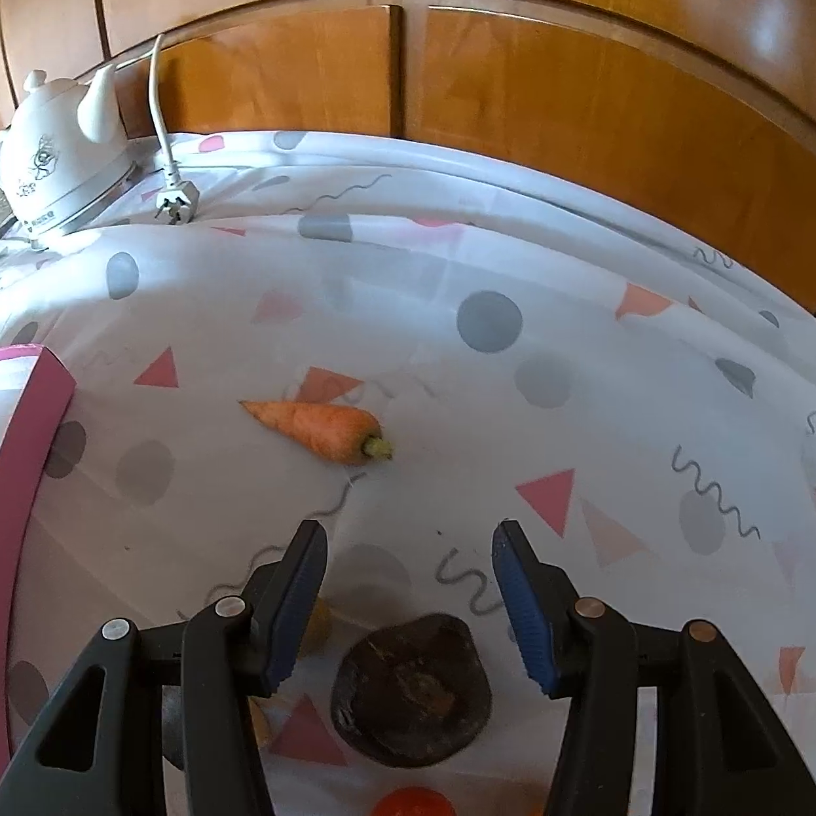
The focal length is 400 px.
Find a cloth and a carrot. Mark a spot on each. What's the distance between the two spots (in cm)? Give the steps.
Cloth: at (560, 365), depth: about 17.4 cm
Carrot: at (338, 433), depth: about 13.7 cm
Offset in the image plane: about 9.8 cm
Depth offset = 17.4 - 13.7 = 3.7 cm
Total distance = sqrt(offset in the image plane^2 + depth offset^2) = sqrt(9.8^2 + 3.7^2) = 10.5 cm
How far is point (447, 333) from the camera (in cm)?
18.1
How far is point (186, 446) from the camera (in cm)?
14.9
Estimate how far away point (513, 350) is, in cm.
17.6
